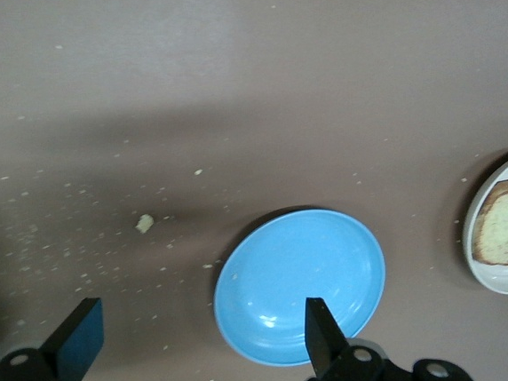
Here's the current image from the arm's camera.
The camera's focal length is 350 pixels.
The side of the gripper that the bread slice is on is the right.
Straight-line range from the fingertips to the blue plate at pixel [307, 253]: 24.7 cm.
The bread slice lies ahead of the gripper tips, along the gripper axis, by 23.7 cm.
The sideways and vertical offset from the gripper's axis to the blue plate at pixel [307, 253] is 10.1 cm to the right and 4.6 cm down.
